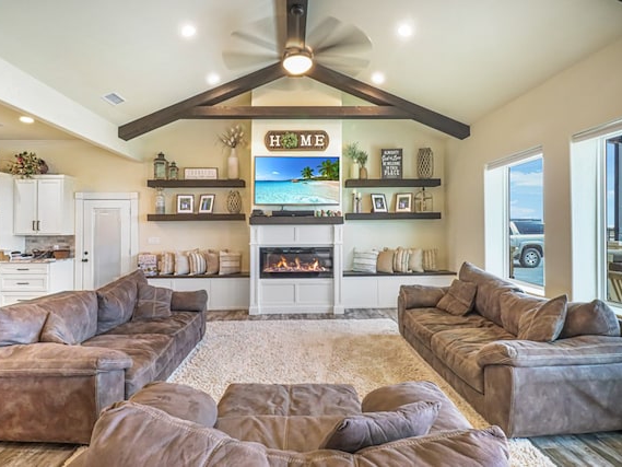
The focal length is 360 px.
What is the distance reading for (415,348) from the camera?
3.88 meters

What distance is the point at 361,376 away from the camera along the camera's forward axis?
3.28 meters

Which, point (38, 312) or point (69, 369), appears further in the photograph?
point (38, 312)

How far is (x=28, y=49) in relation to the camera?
3.34m

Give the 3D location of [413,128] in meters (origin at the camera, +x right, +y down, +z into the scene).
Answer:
(1.88, -1.93, 6.61)

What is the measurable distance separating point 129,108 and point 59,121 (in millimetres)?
1070

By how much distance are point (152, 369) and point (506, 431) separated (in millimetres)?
2459

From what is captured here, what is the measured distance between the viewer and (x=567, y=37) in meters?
3.26

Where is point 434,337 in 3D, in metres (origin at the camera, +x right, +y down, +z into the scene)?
(1.13, 0.95, 3.31)

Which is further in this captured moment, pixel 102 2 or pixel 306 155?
pixel 306 155

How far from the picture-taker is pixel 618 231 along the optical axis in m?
3.40

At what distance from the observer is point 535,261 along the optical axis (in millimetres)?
4595

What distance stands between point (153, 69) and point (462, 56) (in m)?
3.61

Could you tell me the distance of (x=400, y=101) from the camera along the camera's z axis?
548 centimetres

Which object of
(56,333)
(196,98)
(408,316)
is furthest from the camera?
(196,98)

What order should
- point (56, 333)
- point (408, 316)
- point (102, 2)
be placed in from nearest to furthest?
1. point (56, 333)
2. point (102, 2)
3. point (408, 316)

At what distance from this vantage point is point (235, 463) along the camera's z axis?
35.1 inches

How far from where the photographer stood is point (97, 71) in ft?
13.1

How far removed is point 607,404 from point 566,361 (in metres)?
0.38

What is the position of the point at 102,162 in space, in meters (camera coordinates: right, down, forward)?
(-3.71, -1.26, 6.22)

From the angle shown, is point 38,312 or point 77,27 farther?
point 77,27

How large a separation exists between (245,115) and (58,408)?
4.49 m

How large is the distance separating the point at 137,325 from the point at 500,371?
3083 millimetres
